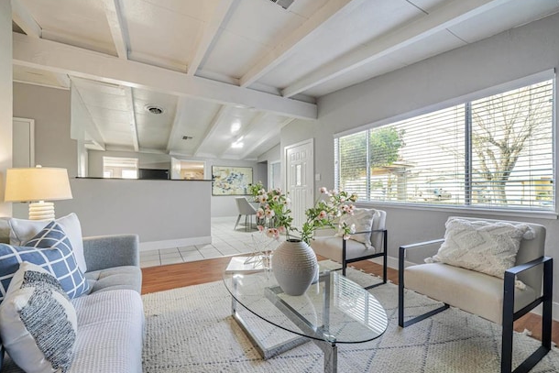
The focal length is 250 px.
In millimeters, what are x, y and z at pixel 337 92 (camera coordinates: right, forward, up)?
(951, 4044, 1547)

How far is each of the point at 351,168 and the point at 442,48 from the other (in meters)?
1.81

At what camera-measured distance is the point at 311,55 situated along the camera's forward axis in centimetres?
295

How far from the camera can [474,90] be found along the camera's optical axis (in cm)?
246

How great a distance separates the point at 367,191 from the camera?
11.8 feet

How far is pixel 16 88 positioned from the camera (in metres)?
3.45

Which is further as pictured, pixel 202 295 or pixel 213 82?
pixel 213 82

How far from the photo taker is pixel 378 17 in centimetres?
224

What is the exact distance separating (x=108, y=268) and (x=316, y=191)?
10.9 ft

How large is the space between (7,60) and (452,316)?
4.07m

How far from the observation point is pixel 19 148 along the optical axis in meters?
3.43

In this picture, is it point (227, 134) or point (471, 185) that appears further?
point (227, 134)

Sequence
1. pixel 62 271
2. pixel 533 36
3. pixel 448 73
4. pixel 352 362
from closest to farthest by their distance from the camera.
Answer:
pixel 62 271 < pixel 352 362 < pixel 533 36 < pixel 448 73

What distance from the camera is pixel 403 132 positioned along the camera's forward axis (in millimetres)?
3140

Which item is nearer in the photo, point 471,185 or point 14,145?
point 471,185

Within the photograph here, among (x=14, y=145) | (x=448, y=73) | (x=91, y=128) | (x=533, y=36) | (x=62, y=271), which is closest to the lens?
(x=62, y=271)

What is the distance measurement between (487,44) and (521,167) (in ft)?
3.97

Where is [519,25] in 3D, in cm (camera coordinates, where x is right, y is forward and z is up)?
(207, 215, 139)

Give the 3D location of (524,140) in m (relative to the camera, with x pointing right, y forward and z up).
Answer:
(2.13, 2.17, 0.40)

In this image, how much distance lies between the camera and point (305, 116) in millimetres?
4377

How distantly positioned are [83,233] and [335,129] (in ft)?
13.7

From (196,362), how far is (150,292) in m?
1.19

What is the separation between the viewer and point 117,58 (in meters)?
2.90
